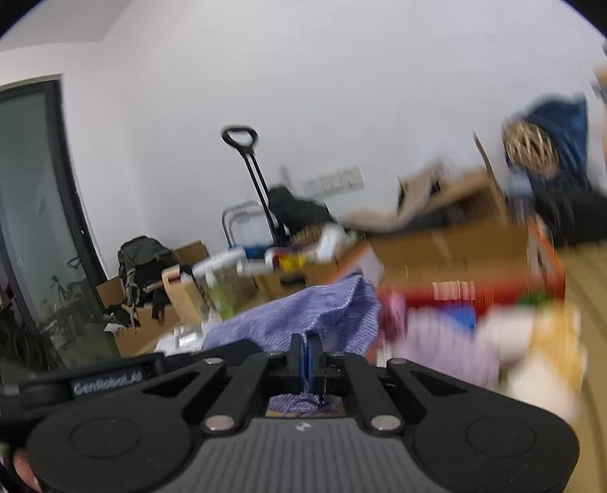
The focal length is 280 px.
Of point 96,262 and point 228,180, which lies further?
point 96,262

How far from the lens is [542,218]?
44.1cm

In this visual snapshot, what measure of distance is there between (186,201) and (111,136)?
3.265 ft

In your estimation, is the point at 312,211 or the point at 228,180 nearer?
the point at 312,211

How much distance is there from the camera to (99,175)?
1488 mm

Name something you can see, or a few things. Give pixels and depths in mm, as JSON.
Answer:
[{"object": "trolley handle", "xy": [243, 152], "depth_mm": 913}, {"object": "red cardboard box", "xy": [455, 266], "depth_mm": 454}]

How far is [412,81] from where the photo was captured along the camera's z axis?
78.3 cm

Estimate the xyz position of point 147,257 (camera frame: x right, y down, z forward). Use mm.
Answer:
(-893, -93, 1431)

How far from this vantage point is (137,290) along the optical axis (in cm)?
126.9

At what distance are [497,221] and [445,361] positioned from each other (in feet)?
1.607

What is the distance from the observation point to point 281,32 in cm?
87.6

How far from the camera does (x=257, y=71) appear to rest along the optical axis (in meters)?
1.003

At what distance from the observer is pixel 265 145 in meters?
1.143

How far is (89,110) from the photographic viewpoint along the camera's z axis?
1.390m

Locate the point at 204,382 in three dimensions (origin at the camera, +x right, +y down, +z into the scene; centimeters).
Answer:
(-2.9, 3.2, 7.5)

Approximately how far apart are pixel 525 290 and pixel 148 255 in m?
1.662

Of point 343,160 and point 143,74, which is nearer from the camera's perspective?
point 343,160

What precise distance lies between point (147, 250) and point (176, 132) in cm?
70.0
